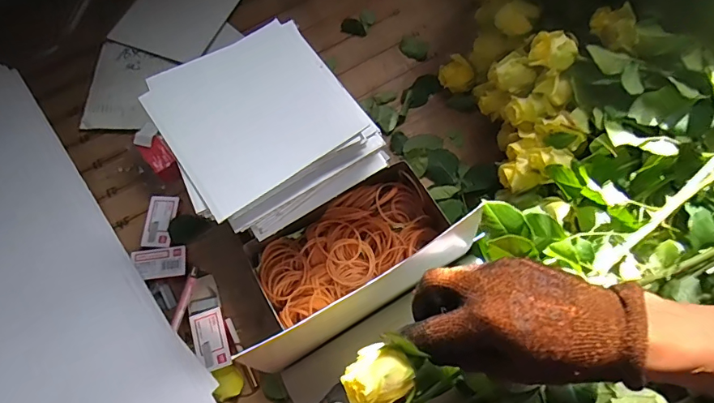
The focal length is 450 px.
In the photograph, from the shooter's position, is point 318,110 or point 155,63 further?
point 155,63

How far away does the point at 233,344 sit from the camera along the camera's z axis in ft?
1.71

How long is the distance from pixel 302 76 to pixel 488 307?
283 mm

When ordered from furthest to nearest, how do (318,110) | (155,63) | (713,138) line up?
(155,63) → (713,138) → (318,110)

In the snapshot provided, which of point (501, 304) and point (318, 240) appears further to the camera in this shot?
point (318, 240)

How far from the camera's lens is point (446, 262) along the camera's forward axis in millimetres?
423

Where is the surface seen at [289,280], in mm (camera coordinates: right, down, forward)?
(-73, 86, 488)

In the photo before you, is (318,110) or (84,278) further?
(84,278)

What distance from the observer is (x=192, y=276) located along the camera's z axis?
541mm

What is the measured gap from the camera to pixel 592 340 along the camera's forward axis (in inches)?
10.19

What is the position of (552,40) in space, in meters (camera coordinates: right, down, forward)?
(0.215, -0.178, 0.500)

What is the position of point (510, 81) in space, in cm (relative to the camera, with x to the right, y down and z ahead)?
(18.0, -14.1, 53.3)

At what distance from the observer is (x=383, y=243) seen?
0.51m

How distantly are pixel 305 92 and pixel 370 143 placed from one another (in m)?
0.08

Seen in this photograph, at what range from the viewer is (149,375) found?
1.607 ft

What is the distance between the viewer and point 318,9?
0.70 m

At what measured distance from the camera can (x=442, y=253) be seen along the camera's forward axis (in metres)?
0.42

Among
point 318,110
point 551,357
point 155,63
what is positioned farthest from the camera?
point 155,63

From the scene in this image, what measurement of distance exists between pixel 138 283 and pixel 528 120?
492mm

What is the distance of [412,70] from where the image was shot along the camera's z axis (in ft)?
2.20

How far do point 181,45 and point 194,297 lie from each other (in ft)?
1.58

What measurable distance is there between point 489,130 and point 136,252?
483mm

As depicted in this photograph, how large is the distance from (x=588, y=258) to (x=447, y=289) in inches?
6.84
